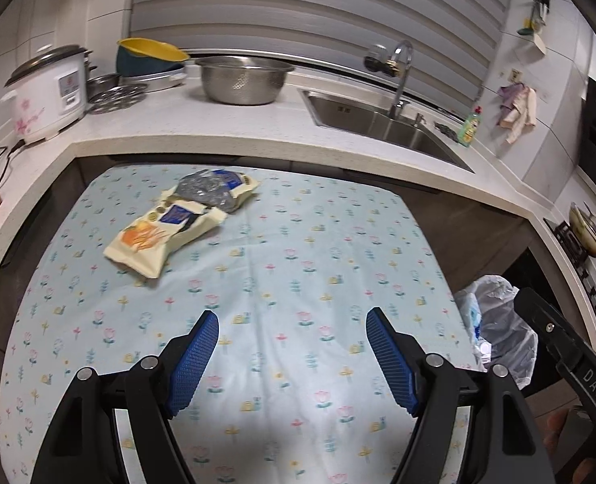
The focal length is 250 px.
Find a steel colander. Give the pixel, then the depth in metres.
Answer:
(246, 81), 0.499 metres

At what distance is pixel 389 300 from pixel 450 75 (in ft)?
3.927

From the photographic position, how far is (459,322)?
314 millimetres

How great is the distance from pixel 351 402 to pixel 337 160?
42.7 cm

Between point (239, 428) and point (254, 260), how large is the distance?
0.207m

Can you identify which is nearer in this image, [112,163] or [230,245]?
[230,245]

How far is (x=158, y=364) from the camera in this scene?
0.068 metres

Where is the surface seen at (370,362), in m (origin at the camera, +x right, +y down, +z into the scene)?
(0.085, 0.139, 0.254)

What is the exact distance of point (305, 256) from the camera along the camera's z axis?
345 mm

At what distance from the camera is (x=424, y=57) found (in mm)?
773

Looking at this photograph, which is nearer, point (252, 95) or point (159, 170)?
point (159, 170)

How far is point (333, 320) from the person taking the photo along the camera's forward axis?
28.4 cm

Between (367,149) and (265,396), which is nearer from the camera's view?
(265,396)

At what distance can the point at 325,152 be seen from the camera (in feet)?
1.533

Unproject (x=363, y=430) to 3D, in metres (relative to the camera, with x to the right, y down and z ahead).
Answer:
(0.070, 0.195, 0.196)

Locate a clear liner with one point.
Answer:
[499,326]

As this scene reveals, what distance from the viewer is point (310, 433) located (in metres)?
0.189

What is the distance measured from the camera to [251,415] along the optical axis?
0.193 m

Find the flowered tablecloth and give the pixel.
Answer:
(290, 274)

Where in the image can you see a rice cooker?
(48, 93)

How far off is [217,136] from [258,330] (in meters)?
0.348
